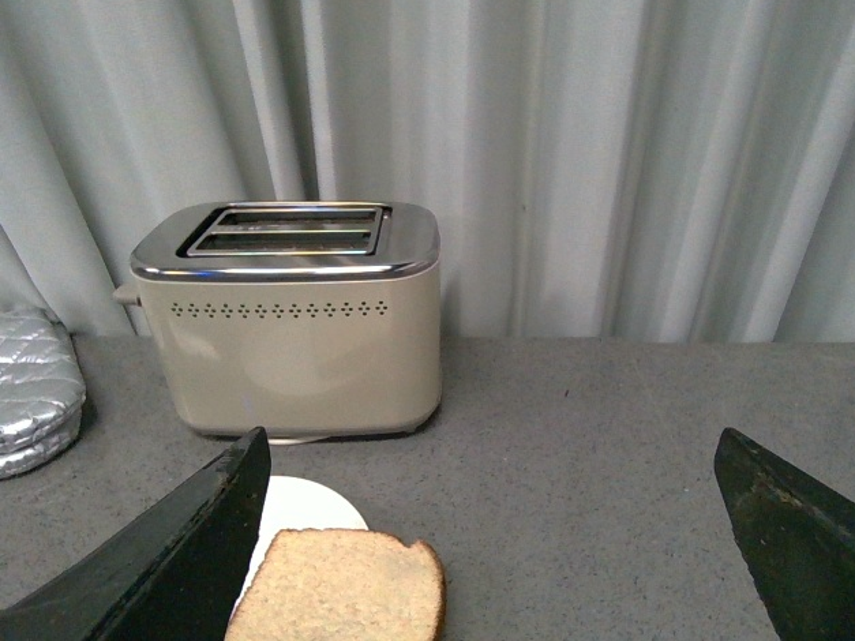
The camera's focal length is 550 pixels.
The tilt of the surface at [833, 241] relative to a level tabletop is 88 degrees.
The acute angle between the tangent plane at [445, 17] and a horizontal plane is 87 degrees.
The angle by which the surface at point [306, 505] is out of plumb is 58 degrees.
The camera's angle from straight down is 60 degrees.
